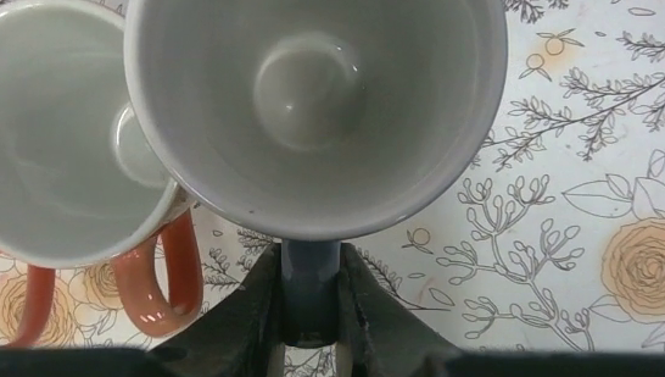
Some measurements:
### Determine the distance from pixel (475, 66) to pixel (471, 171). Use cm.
11.2 cm

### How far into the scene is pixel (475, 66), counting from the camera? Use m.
0.101 m

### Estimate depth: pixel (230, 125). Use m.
0.123 m

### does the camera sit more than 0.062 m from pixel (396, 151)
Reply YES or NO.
YES

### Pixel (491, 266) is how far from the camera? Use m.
0.210 m

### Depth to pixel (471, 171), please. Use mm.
209 mm

